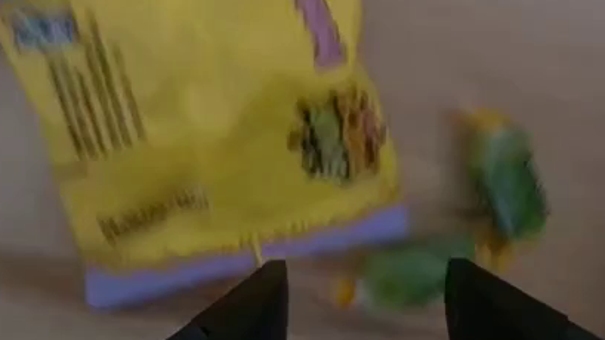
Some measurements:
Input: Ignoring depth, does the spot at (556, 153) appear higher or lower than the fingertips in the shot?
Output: In the shot, the spot at (556, 153) appears higher than the fingertips.
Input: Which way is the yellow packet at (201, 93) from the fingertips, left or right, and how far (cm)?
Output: With respect to the gripper tips, the lateral displacement of the yellow packet at (201, 93) is 3.5cm left.
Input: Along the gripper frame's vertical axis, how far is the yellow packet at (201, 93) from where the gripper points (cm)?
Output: In the end effector frame, the vertical misalignment between the approach axis and the yellow packet at (201, 93) is 3.9cm up.
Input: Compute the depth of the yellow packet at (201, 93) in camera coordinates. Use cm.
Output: The camera is separated from the yellow packet at (201, 93) by 10.6cm.
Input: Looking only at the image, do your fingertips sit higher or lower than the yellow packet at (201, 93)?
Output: The fingertips are lower in the image.
